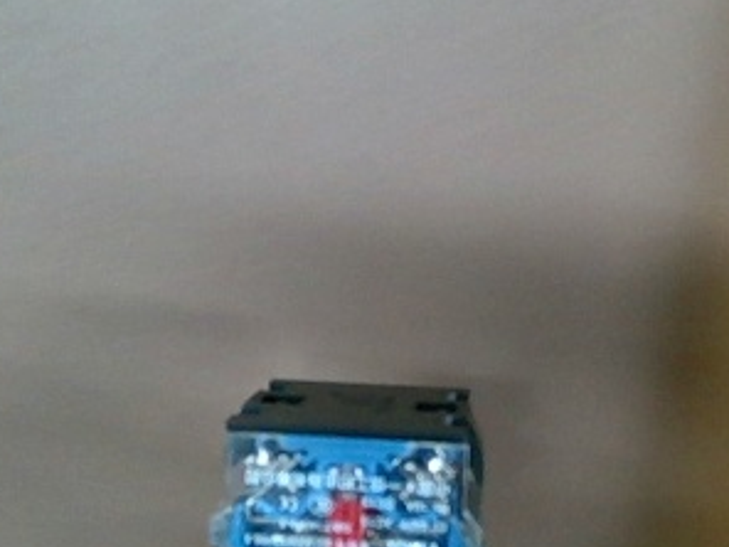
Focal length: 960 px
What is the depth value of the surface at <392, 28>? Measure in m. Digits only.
0.188
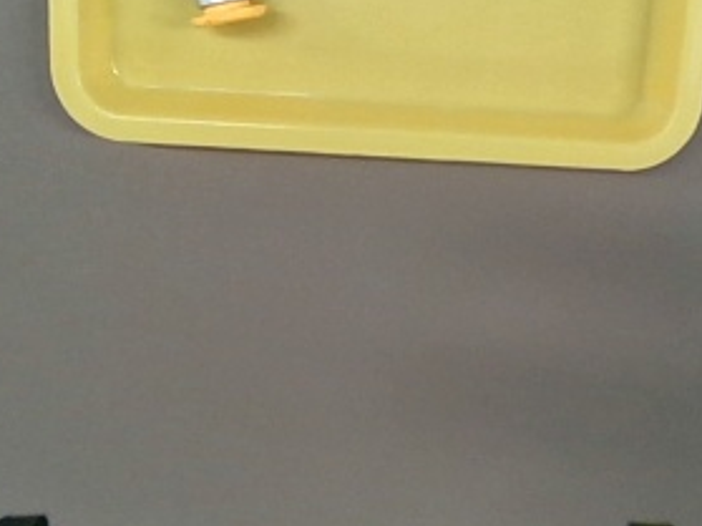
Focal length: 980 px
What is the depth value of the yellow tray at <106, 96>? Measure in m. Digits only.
0.507
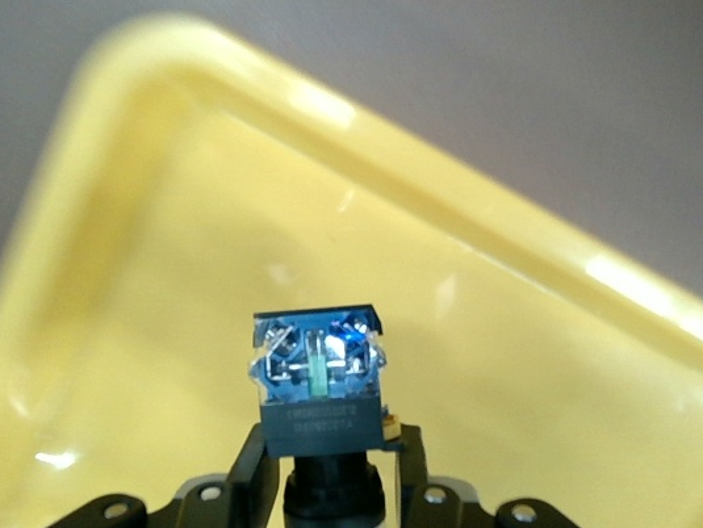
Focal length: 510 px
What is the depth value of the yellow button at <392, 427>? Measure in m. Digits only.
0.142
